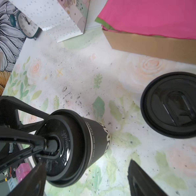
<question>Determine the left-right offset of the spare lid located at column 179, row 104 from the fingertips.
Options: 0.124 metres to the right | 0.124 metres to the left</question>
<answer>0.124 metres to the right</answer>
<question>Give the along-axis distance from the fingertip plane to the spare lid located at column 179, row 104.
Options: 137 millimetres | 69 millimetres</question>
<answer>69 millimetres</answer>
